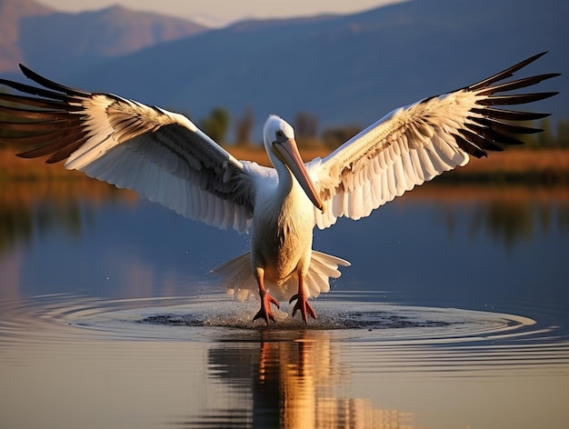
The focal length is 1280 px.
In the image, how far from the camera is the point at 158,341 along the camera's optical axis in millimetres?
9961

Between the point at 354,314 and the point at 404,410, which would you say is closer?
the point at 404,410

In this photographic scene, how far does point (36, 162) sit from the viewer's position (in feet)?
136

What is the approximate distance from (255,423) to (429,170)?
6.25 meters

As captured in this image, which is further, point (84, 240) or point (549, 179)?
point (549, 179)

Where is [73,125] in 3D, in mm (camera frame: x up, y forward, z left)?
(771, 11117, 1838)

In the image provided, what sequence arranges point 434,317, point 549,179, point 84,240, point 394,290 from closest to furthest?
point 434,317
point 394,290
point 84,240
point 549,179

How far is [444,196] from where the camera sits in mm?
34906

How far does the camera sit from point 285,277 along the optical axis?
11.8 metres

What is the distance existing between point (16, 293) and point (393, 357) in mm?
5516

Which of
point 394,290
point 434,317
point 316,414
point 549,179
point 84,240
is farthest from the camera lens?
point 549,179

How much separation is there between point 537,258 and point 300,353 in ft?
26.4

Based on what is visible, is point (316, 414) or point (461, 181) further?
point (461, 181)

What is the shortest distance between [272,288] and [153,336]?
2.02 meters

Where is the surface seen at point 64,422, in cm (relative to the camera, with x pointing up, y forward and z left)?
(-116, 712, 122)

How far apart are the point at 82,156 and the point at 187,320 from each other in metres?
1.73

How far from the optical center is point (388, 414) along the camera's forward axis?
23.7ft

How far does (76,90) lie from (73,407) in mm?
4062

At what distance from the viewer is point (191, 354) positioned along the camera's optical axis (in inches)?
369

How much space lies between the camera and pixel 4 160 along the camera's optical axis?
39.0 metres

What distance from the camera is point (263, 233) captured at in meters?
11.3

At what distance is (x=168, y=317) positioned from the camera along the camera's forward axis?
1145cm

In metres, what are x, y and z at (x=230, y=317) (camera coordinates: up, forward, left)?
(-0.93, 11.52, 0.49)
